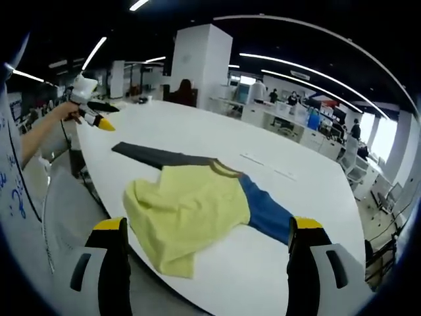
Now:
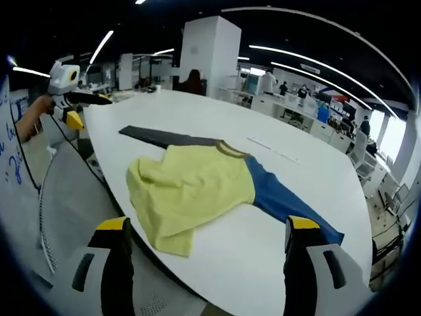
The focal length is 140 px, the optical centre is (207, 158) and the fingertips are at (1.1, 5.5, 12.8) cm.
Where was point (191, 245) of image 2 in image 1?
[193, 268]
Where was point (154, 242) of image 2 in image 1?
[159, 267]
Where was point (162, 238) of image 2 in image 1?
[166, 263]
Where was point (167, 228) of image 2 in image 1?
[169, 253]
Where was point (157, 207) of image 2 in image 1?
[158, 233]
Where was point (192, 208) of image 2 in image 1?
[191, 232]
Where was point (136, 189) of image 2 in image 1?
[135, 215]
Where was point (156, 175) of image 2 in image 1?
[154, 199]
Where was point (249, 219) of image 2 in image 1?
[246, 240]
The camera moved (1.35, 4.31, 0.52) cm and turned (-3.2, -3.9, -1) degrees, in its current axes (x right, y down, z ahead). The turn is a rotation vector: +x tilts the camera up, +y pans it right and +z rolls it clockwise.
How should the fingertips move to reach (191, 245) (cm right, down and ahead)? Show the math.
Same point in image 1: (193, 268)
Lens distortion: too large to triangulate
Depth ≈ 22.1 cm
Right of the camera ≈ -3.1 cm
Down from the camera ≈ 16.2 cm
From the fingertips = (right, down, depth) - fingertips = (-3.1, 16.2, 22.1) - (1.1, 5.5, 12.8) = (-4.2, 10.7, 9.3) cm
If I closed now, would that point be between the fingertips? no
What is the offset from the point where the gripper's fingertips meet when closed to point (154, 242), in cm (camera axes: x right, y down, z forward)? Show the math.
Same point in image 1: (159, 267)
Lens distortion: too large to triangulate
Depth ≈ 20.8 cm
Right of the camera ≈ -9.7 cm
Down from the camera ≈ 15.3 cm
From the fingertips = (right, down, depth) - fingertips = (-9.7, 15.3, 20.8) - (1.1, 5.5, 12.8) = (-10.8, 9.8, 8.0) cm
If I closed now, would that point be between the fingertips? no
